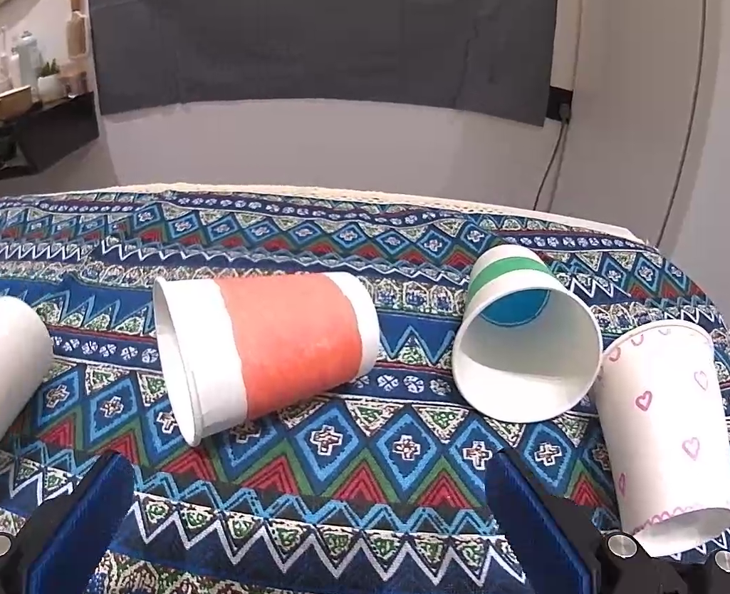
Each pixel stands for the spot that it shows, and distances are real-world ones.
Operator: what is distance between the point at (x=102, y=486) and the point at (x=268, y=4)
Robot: 42.4 inches
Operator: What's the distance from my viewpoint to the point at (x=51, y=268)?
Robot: 11.6 inches
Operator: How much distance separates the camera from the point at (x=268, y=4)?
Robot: 33.5 inches
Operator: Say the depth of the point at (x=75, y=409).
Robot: 7.3 inches
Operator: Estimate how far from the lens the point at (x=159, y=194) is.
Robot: 16.1 inches
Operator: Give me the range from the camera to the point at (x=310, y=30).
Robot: 35.2 inches
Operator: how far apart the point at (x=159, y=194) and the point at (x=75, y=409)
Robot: 11.2 inches
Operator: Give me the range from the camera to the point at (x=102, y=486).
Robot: 3.2 inches
